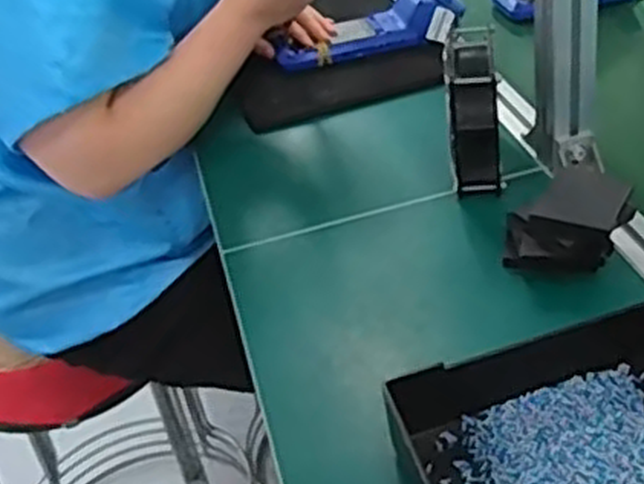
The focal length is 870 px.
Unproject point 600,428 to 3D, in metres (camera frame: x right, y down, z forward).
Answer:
(0.171, 0.114, 0.520)

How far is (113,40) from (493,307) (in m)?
0.441

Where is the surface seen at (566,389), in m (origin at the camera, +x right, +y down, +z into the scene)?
(0.158, 0.095, 0.549)

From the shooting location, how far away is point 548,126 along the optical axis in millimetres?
746

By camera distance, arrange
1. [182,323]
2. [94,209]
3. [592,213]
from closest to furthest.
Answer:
[592,213] < [94,209] < [182,323]

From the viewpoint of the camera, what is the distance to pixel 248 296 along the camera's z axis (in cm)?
68.8

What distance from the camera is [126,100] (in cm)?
82.4

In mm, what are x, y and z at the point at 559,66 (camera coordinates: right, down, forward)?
(201, -149, 711)

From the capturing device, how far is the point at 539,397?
548 mm

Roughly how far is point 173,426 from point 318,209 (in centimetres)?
45.0

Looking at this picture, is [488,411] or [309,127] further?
[309,127]

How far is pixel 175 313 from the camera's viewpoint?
3.246ft

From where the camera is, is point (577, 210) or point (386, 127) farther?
point (386, 127)

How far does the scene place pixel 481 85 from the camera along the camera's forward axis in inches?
27.46

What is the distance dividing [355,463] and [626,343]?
198mm

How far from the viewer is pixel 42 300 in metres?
0.949

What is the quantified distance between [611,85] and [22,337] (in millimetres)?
1296

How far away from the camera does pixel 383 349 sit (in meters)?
0.629

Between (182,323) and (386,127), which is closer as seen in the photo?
(386,127)

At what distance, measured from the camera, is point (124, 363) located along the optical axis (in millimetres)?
1027

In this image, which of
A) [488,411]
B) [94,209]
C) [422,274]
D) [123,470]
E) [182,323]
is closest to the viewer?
[488,411]

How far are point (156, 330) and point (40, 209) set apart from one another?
0.184 metres

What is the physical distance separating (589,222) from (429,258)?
0.468 ft
